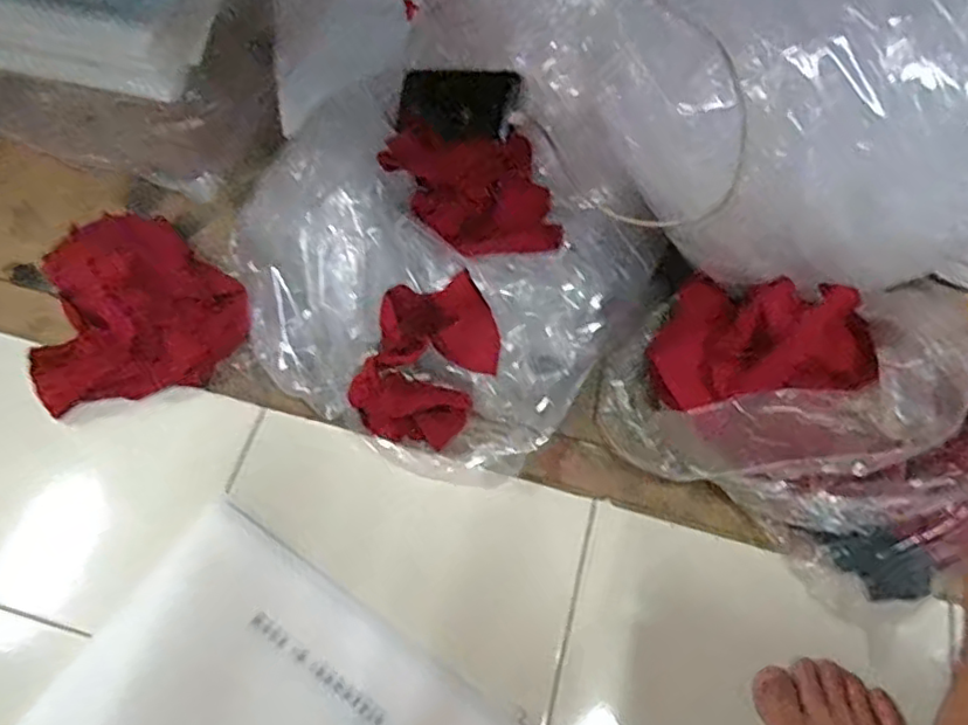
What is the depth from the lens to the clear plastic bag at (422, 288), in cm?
60.6
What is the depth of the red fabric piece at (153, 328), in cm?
60.9
